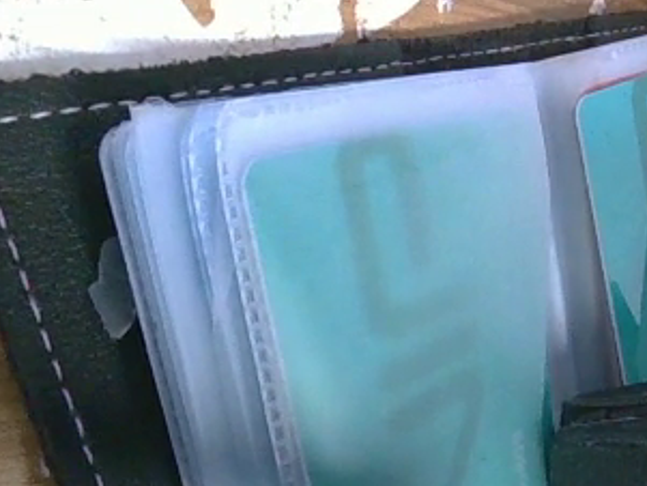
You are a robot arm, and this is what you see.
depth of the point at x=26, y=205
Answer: Close to 0.085 m.
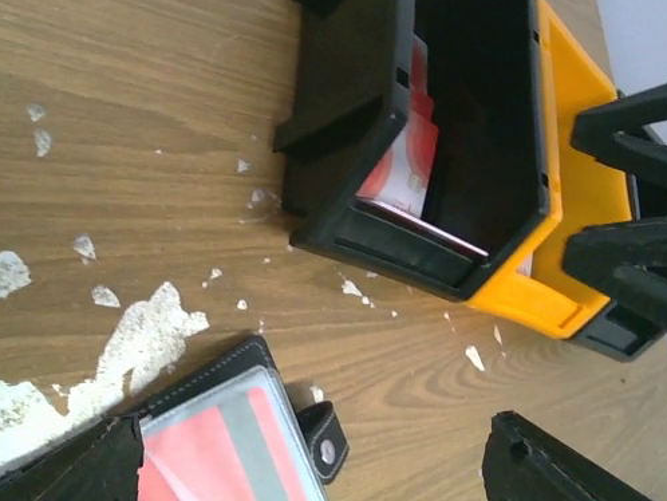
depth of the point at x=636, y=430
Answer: Close to 0.507 m.
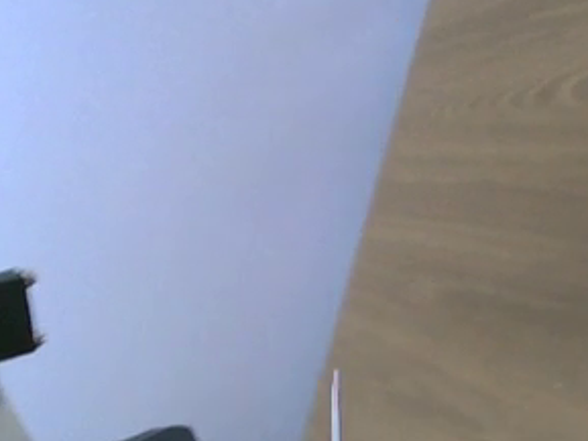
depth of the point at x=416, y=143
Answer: Close to 0.646 m.
